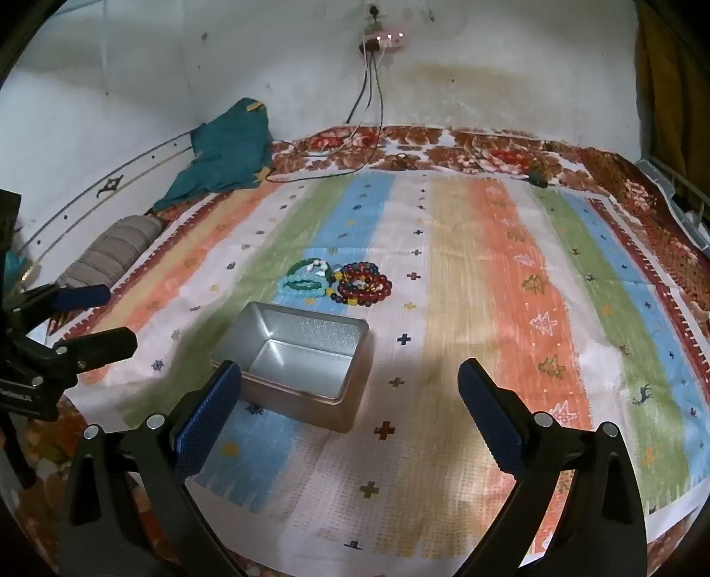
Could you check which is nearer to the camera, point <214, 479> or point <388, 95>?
point <214, 479>

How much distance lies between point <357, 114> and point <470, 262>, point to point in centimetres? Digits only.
85.4

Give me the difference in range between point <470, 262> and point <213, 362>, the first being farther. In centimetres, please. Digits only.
16.2

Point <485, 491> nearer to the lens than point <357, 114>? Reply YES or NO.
YES

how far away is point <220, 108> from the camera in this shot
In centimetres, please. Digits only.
99.5

